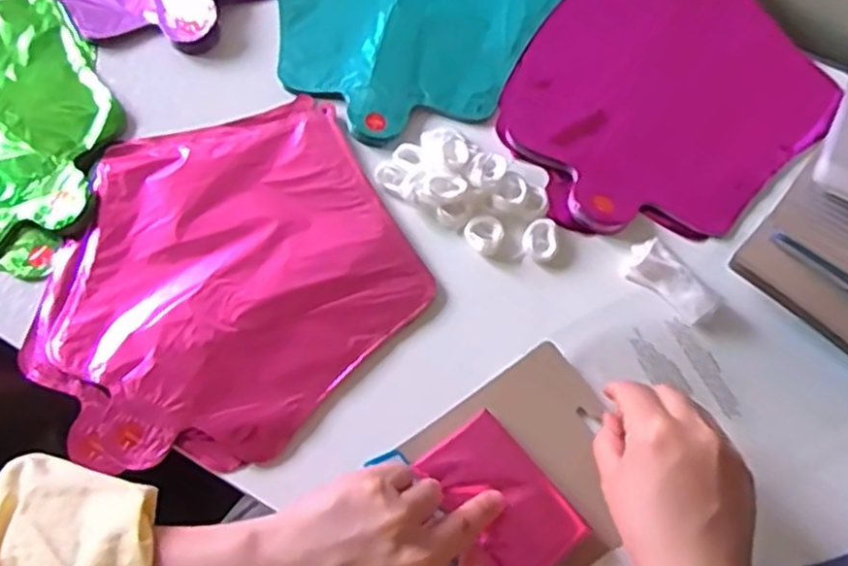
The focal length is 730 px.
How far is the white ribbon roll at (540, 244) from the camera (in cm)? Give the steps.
Endpoints: (541, 218), (541, 264)
Real size ≈ 3.1 cm
Size in the image = 264 - 218 = 46 px
Distance = focal length * real size / size in the image = 730 * 3.1 / 46 = 49.2 cm
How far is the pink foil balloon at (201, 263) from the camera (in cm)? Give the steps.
Endpoints: (29, 379), (367, 176)
Real size ≈ 26.0 cm
Size in the image = sqrt((367 - 29)^2 + (379 - 176)^2) = 394 px
Distance = focal length * real size / size in the image = 730 * 26.0 / 394 = 48.2 cm
